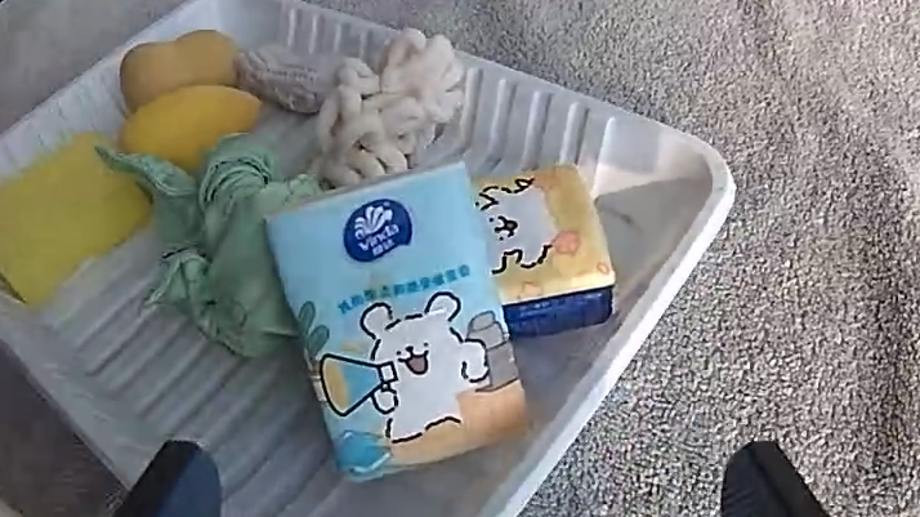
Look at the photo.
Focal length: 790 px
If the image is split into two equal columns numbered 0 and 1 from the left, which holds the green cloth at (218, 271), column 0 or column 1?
Column 0.
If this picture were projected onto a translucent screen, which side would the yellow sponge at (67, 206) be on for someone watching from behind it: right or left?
Right.
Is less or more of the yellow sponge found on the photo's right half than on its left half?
Less.
